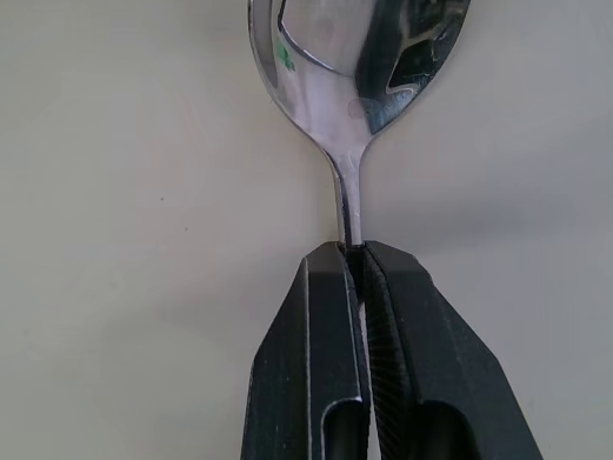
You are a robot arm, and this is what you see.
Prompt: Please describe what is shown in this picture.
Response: The picture shows the black jaws of a gripper around the handle of a shiny metal spoon, against a plain, pale surface.

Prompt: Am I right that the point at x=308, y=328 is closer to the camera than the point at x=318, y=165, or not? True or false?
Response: true

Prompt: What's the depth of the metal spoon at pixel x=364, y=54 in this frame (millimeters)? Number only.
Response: 95

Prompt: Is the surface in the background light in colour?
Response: Yes, the surface is light in colour.

